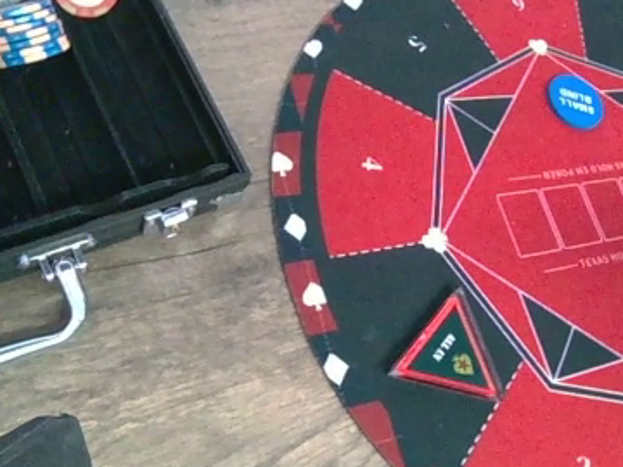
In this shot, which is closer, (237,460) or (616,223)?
(237,460)

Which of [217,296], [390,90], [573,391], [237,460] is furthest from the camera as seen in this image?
[390,90]

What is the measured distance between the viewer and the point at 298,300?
378 millimetres

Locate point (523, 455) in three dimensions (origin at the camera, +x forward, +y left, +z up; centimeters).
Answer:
(37.4, -11.9, -12.5)

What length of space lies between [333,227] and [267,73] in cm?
11.3

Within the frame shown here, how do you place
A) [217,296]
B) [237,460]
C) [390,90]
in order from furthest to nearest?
[390,90] → [217,296] → [237,460]

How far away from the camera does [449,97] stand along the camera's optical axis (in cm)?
46.8

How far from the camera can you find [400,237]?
1.348 feet

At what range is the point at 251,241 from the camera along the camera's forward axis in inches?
15.26

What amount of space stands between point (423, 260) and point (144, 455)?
0.186 meters

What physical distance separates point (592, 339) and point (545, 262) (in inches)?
2.26

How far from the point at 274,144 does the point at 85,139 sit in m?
0.105

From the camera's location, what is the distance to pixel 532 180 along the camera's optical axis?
457 millimetres

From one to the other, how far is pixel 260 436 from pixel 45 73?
0.226 meters

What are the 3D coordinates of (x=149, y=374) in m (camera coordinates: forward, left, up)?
(0.345, 0.078, -0.068)

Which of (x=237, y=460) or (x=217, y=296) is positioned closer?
(x=237, y=460)

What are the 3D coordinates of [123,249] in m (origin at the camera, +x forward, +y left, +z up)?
(0.368, 0.096, -0.008)

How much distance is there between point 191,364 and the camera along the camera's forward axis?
352 mm

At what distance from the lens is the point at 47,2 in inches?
14.89

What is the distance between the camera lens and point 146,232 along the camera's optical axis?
0.364 metres

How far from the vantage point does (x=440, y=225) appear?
422 mm

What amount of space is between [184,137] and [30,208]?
3.45 inches

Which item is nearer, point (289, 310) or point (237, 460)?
point (237, 460)
